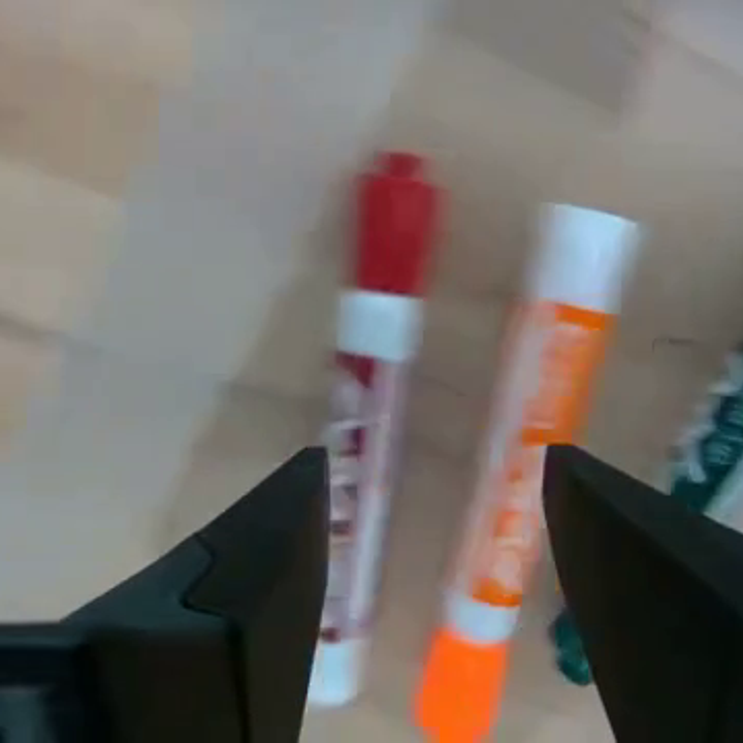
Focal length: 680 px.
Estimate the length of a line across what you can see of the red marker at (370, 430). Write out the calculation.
Physical span ≈ 1.6 cm
Edges: (331, 424), (398, 435)
Span in the image = √((398 - 331)² + (435 - 424)²) = 68 px
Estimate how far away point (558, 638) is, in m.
0.149
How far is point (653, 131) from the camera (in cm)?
14.1
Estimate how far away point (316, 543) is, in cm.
8.8
